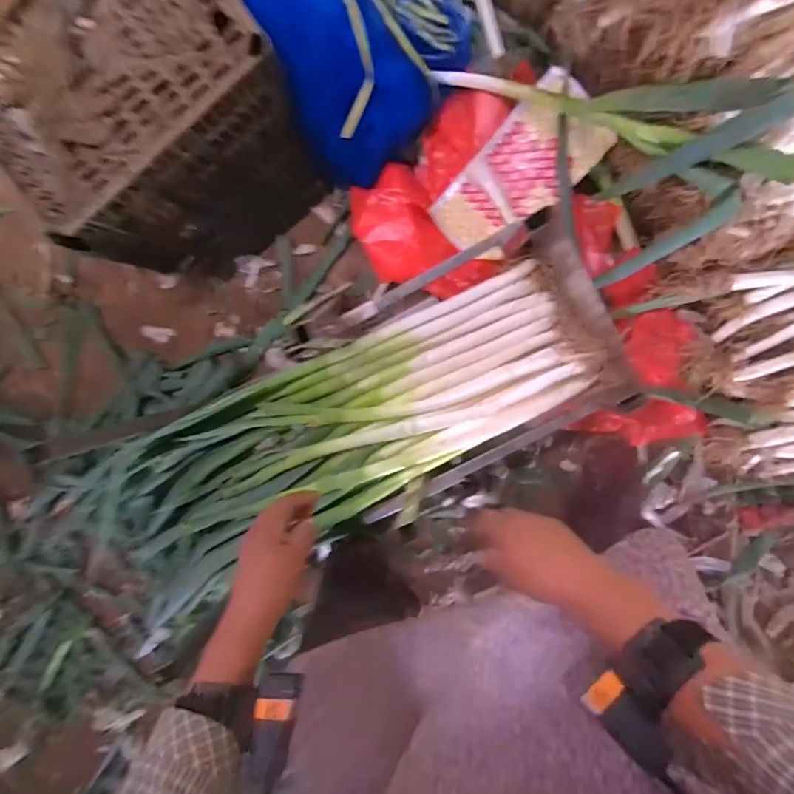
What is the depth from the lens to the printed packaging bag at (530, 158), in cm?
76.7
